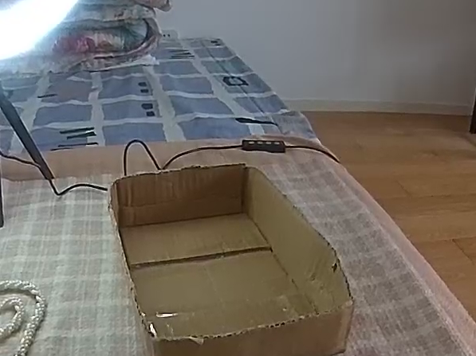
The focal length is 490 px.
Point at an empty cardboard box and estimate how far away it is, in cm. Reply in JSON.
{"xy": [243, 353], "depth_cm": 34.9}
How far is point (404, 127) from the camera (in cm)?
181.5
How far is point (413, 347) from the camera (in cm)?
39.0
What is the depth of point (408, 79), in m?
1.892
